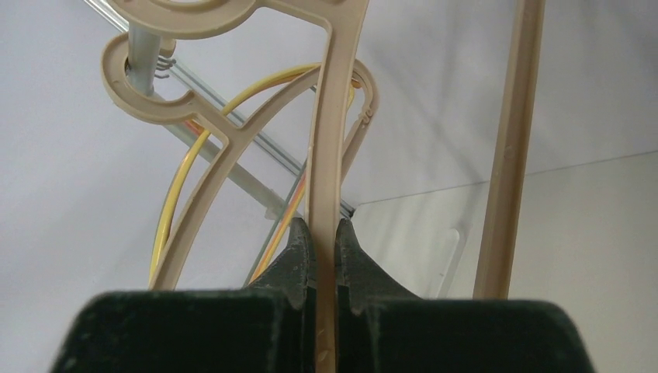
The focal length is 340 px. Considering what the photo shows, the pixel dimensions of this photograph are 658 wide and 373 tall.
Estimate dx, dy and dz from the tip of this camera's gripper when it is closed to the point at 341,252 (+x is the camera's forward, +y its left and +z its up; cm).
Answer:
(-4.9, -0.5, -0.3)

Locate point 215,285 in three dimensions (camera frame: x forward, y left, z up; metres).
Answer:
(0.832, 0.291, -0.246)

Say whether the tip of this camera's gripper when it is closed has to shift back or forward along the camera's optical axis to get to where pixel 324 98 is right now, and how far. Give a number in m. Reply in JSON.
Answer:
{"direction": "back", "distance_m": 0.019}

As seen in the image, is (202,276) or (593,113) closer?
(593,113)

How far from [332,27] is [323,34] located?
483mm

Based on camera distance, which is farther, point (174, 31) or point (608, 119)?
point (608, 119)

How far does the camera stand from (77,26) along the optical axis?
2.430 feet

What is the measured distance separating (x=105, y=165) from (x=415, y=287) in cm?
70.9

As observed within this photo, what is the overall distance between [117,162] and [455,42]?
2.396ft

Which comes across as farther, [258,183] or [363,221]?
[363,221]

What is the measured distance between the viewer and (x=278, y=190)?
0.961m

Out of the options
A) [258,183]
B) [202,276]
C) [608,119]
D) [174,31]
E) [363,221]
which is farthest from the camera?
[363,221]

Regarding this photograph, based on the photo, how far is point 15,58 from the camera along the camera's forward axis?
0.675 meters

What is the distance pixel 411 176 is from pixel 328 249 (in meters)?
0.709

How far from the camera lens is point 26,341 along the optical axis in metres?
0.628

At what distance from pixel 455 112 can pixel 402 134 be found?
0.129m

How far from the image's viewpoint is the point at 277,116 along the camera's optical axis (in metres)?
0.843

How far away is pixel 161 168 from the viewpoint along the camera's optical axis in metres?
0.795

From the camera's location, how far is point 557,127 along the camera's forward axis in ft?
1.688

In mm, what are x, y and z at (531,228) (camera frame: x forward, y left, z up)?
(532, -320, -67)

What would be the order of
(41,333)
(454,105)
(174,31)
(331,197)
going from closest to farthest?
(331,197)
(174,31)
(454,105)
(41,333)

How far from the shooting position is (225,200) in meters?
0.872

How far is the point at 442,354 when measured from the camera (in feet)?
0.099

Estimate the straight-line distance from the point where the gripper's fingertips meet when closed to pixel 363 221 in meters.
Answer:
0.796

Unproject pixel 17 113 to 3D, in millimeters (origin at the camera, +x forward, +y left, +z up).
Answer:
(664, 631, 148)

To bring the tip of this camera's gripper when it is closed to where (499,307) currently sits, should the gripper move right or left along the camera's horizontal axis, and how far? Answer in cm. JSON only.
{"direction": "right", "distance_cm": 1.8}

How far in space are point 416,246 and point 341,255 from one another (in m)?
0.642
